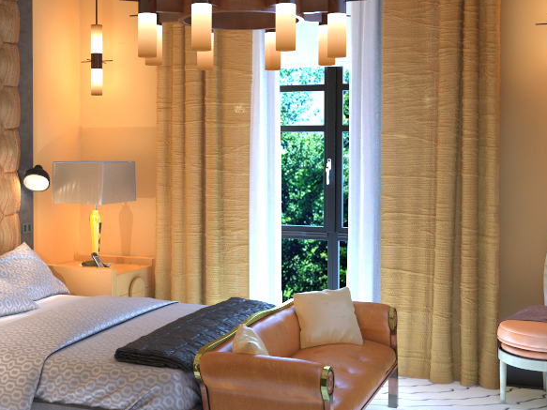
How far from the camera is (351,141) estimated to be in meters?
5.72

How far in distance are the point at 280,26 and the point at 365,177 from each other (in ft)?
7.30

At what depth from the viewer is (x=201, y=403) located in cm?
389

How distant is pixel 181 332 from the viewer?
4157 mm

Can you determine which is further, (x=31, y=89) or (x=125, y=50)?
(x=125, y=50)

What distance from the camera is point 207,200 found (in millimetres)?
5969

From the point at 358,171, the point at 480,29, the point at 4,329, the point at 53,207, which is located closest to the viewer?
the point at 4,329

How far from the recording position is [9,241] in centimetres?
555

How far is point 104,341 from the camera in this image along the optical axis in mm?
4179

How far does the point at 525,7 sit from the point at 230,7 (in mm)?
2494

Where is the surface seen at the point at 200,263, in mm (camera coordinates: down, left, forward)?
(422, 534, 6052)

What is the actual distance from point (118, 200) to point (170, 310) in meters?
1.23

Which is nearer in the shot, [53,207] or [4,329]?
[4,329]

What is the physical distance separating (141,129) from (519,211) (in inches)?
110

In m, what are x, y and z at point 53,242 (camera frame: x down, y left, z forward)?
(0.29, 1.67, 6.24)

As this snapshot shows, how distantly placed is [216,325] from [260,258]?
1.60m

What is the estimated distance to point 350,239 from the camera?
5.77 m

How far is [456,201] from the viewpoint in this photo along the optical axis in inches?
216

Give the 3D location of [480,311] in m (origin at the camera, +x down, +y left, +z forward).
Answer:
(0.68, -1.32, 5.48)

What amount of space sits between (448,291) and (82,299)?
7.64 feet

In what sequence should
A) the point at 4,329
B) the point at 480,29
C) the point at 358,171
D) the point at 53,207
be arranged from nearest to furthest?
1. the point at 4,329
2. the point at 480,29
3. the point at 358,171
4. the point at 53,207

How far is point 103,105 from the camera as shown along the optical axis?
6.44 m

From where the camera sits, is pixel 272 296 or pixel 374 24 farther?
pixel 272 296
